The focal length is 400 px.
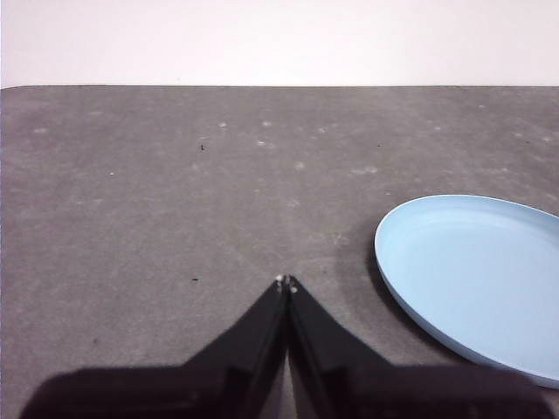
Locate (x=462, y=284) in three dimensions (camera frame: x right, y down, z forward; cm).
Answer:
(13.6, 5.7, 30.8)

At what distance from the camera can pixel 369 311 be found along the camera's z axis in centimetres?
28.6

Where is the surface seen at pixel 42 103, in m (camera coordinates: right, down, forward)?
(-0.382, -0.168, 0.624)

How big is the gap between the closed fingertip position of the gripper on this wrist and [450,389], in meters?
0.083

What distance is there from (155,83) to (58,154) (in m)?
0.311

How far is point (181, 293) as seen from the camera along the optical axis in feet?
0.954

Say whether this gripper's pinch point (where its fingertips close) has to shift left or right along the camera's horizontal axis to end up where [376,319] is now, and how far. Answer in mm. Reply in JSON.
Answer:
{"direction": "right", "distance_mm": 64}

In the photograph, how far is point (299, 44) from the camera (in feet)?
2.412

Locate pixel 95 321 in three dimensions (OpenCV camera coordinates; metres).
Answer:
(-0.127, 0.074, 0.266)

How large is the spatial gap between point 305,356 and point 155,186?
0.367 m

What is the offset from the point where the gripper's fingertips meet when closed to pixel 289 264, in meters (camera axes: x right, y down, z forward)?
(0.003, 0.018, 0.193)

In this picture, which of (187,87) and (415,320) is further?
(187,87)

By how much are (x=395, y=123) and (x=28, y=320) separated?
21.24 inches

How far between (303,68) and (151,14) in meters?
0.281

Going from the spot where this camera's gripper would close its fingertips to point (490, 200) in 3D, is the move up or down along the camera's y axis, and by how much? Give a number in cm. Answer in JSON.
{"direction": "up", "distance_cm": 3.6}

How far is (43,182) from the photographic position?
417 mm

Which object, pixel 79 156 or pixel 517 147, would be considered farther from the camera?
pixel 517 147

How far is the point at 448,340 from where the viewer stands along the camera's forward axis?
243 millimetres

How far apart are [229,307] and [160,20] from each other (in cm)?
58.4

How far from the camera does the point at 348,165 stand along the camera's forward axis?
0.491 meters

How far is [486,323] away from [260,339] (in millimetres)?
241

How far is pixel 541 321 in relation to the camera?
10.97 inches

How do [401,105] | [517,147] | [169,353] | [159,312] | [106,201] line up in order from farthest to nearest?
[401,105]
[517,147]
[106,201]
[159,312]
[169,353]

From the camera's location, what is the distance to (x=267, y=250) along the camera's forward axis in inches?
13.33

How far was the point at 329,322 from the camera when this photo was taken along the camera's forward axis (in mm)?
97

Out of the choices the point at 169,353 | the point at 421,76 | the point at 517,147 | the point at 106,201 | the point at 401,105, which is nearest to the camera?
the point at 169,353

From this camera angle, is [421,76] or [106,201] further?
[421,76]
